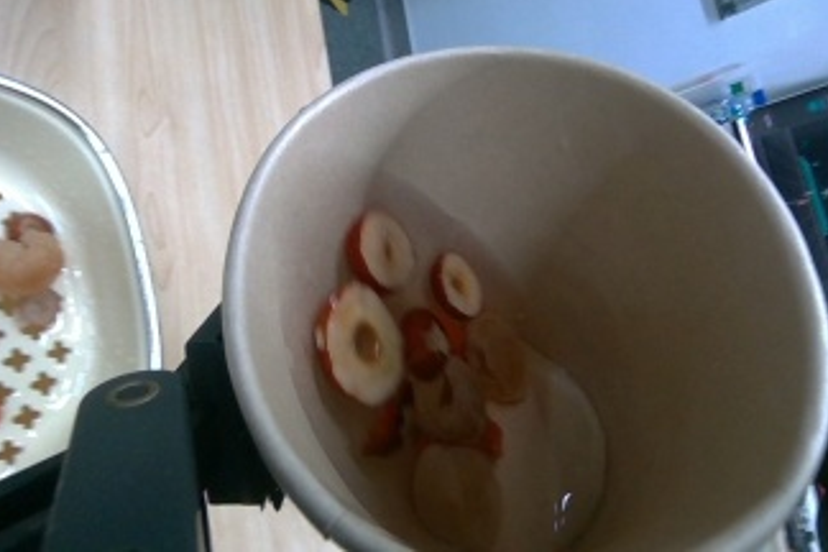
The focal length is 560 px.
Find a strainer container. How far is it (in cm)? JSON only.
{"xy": [49, 195], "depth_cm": 19.5}
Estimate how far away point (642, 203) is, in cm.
9.5
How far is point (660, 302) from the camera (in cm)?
9.7
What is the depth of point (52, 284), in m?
0.19
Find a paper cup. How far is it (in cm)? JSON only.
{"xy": [663, 256], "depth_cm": 9.5}
